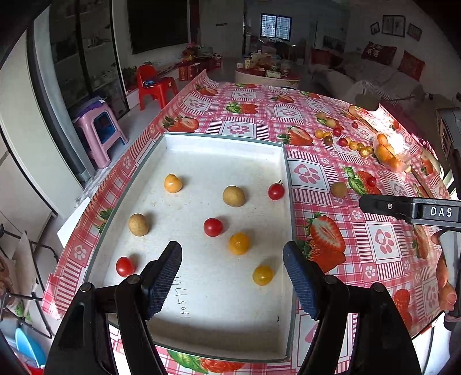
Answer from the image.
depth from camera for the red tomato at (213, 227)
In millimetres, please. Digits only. 192
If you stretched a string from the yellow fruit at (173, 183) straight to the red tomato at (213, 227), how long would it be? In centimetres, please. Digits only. 8.6
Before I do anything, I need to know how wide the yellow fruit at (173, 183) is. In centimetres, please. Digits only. 2.6
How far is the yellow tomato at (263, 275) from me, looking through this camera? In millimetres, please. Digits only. 161
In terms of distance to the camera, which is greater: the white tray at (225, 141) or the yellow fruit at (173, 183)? white tray
